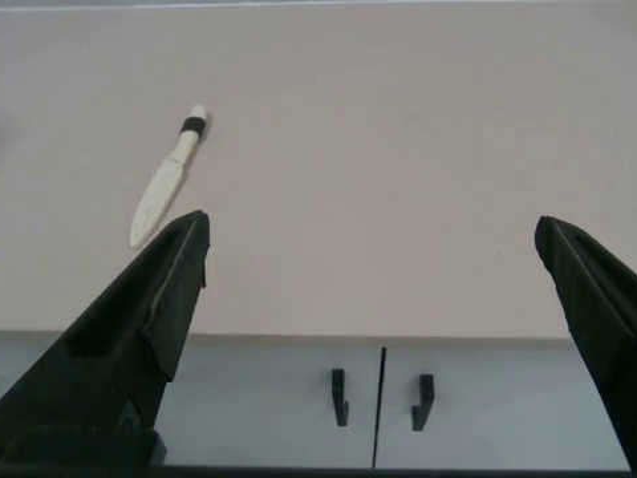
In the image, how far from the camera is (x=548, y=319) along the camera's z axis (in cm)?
32.1

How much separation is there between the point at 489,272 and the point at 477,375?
0.10 m

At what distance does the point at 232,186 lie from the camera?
43.5cm

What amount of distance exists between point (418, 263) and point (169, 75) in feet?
1.39

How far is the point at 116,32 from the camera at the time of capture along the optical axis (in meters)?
0.66

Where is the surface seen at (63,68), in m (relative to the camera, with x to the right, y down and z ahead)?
(-0.345, -0.231, 0.603)

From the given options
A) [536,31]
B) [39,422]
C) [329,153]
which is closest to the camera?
[39,422]

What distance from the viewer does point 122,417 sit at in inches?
3.05

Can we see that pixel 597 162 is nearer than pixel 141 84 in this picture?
Yes

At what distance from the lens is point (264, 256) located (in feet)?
1.24

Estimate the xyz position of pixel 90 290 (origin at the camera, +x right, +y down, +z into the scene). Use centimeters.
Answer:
(-19.0, 4.3, 37.3)

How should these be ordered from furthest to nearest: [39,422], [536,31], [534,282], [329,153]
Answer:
1. [536,31]
2. [329,153]
3. [534,282]
4. [39,422]

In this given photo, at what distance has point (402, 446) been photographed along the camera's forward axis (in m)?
0.57

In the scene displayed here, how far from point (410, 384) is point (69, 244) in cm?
34.4

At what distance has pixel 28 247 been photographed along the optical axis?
1.330ft

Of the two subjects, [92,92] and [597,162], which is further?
[92,92]

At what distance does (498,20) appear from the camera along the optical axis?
0.63m

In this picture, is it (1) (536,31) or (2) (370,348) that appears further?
(1) (536,31)

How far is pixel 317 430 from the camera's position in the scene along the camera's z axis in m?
0.54

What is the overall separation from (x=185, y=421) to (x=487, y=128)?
50.8 cm

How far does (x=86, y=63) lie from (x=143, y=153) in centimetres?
23.6

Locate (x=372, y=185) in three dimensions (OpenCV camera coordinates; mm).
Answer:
(53, -53, 424)

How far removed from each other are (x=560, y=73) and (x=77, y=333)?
61.3 cm
